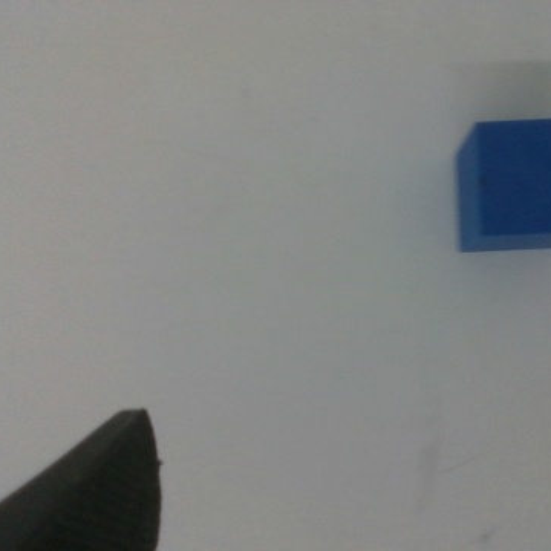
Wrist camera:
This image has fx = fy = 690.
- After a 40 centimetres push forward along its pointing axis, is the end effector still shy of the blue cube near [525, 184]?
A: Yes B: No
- B
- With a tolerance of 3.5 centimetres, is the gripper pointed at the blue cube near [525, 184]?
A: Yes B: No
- B
